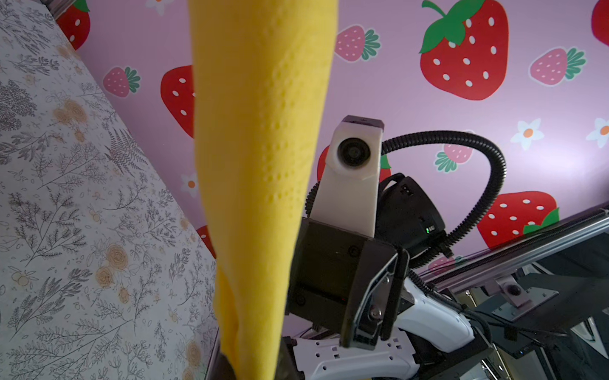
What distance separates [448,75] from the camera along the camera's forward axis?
2.103 ft

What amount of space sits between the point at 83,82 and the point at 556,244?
3.516 feet

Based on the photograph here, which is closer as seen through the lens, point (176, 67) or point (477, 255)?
point (176, 67)

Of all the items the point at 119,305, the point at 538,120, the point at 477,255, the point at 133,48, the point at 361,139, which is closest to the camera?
the point at 361,139

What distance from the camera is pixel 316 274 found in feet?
0.724

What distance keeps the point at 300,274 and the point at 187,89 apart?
0.551 m

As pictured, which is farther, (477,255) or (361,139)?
(477,255)

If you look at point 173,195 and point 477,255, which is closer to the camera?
point 173,195

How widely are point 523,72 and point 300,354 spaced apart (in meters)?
0.663

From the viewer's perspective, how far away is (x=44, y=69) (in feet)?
1.350

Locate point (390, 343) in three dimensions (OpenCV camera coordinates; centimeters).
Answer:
(13.0, 23.0, 50.0)

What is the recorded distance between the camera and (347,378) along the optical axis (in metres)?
0.483

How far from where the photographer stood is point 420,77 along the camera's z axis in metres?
0.638

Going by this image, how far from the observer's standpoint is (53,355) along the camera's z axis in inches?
10.46

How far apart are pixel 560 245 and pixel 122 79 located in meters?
1.063

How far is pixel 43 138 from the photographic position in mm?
355

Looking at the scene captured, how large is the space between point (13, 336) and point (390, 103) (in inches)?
27.38

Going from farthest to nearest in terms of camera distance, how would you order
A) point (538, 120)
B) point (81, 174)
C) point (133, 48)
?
point (538, 120) > point (133, 48) > point (81, 174)

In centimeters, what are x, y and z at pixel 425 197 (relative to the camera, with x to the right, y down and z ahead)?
(10.6, 0.6, 28.3)

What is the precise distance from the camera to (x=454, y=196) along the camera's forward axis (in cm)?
73.1

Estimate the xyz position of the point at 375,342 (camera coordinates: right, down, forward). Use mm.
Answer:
(46, 98, 213)

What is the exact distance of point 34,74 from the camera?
1.272 ft

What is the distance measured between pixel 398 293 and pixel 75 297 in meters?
0.362
